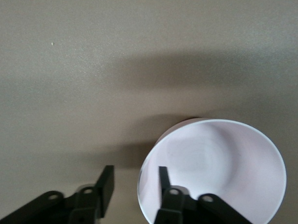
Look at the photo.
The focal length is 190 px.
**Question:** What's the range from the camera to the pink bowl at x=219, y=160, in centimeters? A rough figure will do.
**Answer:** 19 centimeters.

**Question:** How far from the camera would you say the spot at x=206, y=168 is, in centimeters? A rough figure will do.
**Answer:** 19 centimeters.

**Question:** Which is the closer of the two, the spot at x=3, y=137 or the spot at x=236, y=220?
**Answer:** The spot at x=236, y=220.

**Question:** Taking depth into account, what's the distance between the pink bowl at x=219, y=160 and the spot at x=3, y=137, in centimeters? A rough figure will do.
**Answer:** 22 centimeters.

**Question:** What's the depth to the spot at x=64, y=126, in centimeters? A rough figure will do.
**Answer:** 19 centimeters.

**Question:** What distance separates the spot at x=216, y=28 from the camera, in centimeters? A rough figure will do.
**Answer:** 17 centimeters.

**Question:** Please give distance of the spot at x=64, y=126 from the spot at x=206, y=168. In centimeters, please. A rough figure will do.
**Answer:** 15 centimeters.

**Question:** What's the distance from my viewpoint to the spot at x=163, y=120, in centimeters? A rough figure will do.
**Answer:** 18 centimeters.

